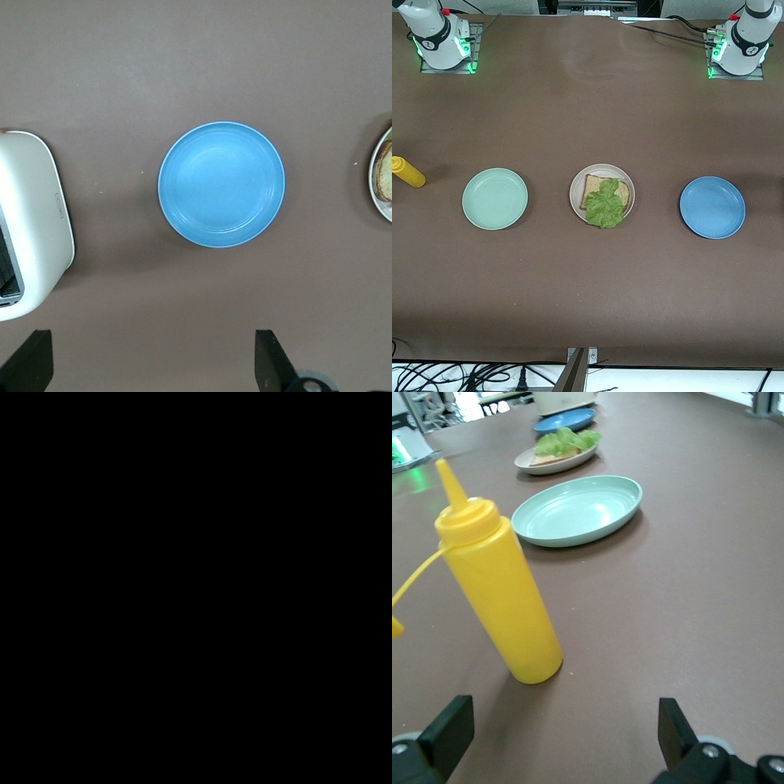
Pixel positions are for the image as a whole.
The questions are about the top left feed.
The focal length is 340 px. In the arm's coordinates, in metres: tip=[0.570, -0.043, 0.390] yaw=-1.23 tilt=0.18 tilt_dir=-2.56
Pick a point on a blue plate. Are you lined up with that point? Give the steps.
Blue plate: pixel (222, 183)
Going straight down, the gripper lands at: (159, 184)
Gap right in the picture ≈ 0.100 m
Gap up in the picture ≈ -0.003 m
Picture right, in the arm's axes = (cos(yaw), sin(yaw)) = (cos(-1.23), sin(-1.23)) = (0.334, -0.942)
Picture up, in the arm's axes = (-sin(yaw), cos(yaw)) = (0.942, 0.334)
Move = gap right · picture right + gap up · picture up = 0.100 · (0.334, -0.942) + (-0.003) · (0.942, 0.334) = (0.031, -0.095) m
New position = tip + move = (0.570, -0.043) + (0.031, -0.095) = (0.601, -0.138) m
Distance to move = √(0.031² + (-0.095)²) = 0.100 m
Lined up (within 0.02 m)? 0.100 ≥ 0.02, so no
